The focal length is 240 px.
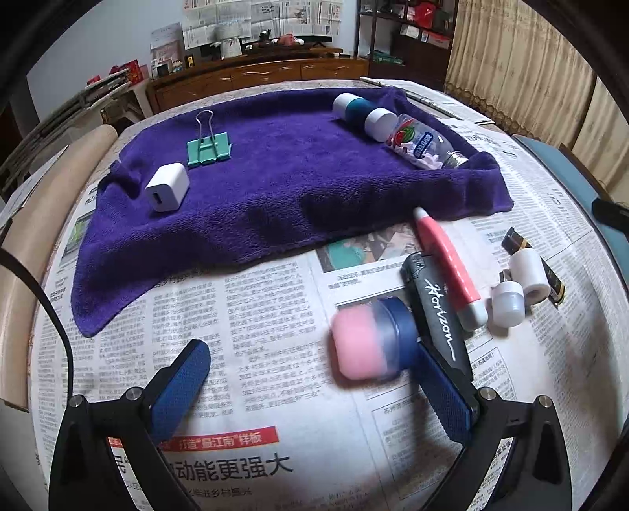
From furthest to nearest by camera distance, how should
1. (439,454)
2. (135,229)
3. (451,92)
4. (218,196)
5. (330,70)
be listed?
(451,92)
(330,70)
(218,196)
(135,229)
(439,454)

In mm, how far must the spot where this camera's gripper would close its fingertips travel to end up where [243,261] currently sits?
56

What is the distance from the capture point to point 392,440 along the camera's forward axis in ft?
0.290

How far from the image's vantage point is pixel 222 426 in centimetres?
9.2

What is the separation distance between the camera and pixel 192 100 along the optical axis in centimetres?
137.8

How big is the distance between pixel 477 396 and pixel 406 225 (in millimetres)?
122

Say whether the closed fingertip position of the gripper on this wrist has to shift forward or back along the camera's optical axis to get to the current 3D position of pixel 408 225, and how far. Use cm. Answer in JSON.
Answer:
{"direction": "forward", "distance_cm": 2.6}

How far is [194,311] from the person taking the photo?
0.404 ft

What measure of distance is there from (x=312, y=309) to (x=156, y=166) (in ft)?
0.738

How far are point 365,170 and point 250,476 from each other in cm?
22.0

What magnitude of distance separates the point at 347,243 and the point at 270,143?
0.140 metres

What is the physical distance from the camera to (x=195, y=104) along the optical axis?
34.3 cm

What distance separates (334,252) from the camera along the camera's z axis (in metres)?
0.143

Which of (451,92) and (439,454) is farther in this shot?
(451,92)

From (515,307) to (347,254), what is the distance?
10.9 centimetres

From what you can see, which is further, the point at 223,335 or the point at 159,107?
the point at 159,107

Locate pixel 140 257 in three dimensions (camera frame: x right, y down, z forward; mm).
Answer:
(-99, -9, 115)

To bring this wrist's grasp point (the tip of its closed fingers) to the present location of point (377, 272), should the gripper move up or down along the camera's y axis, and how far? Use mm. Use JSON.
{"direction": "up", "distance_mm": 36}

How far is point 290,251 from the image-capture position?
14.4cm

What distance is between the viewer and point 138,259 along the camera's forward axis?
4.54 inches

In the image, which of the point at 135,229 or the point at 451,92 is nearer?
the point at 135,229

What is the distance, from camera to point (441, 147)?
166mm

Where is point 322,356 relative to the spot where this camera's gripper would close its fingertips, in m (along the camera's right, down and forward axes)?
(0.006, 0.005, -0.019)

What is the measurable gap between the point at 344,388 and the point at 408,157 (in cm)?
19.6

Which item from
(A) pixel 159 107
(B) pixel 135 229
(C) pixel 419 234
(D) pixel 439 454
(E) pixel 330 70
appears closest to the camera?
(D) pixel 439 454

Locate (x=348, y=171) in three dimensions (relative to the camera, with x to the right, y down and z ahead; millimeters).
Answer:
(31, -84, 183)

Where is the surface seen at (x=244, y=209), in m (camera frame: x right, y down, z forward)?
(-0.034, -0.033, 0.117)
